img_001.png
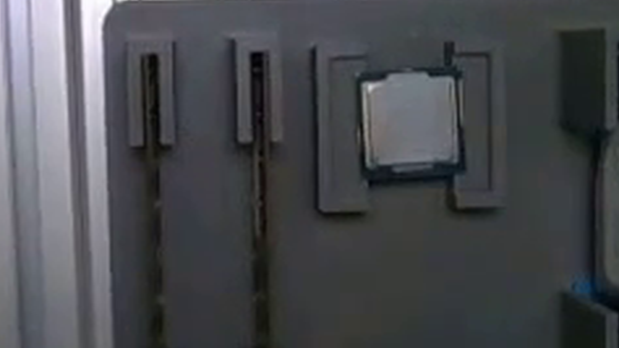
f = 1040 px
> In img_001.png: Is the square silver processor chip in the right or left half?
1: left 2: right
2
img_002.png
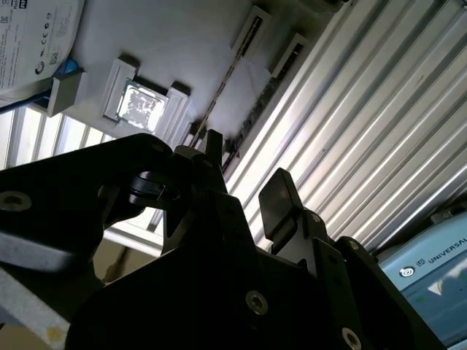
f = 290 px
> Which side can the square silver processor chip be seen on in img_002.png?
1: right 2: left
2
